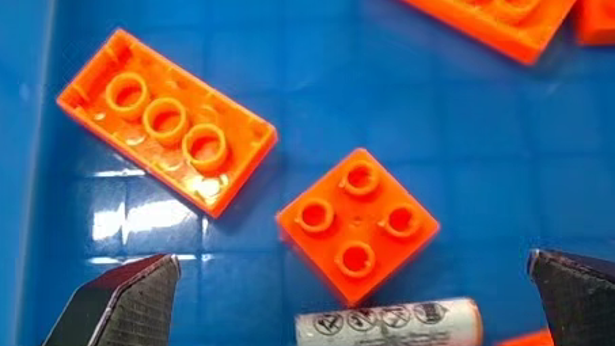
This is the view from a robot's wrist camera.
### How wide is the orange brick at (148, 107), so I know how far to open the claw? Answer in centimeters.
approximately 3.1 centimeters

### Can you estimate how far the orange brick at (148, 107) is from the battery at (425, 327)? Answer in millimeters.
approximately 99 millimeters

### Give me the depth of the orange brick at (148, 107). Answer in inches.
approximately 6.1 inches

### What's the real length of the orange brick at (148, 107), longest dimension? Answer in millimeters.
approximately 60 millimeters

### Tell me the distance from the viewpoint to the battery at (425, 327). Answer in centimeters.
approximately 13.7 centimeters

